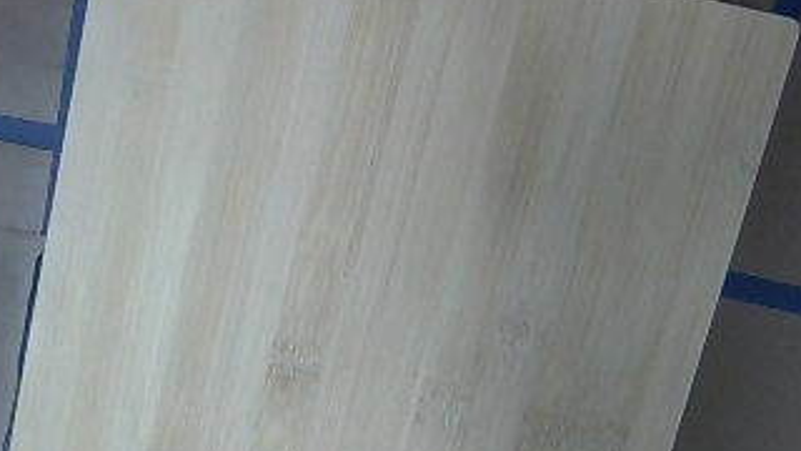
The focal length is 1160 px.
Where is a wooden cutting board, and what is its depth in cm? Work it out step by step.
Position in the image: (401, 209)
Opposite edges: (42, 287), (672, 437)
Size in pixels = sqrt((672 - 42)^2 + (437 - 287)^2) = 648 px
Physical size ≈ 23.9 cm
Distance = focal length * physical size / size in pixels = 1160 * 23.9 / 648 = 42.8 cm
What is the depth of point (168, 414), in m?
0.440
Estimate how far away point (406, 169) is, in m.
0.413
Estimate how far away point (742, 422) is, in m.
0.430
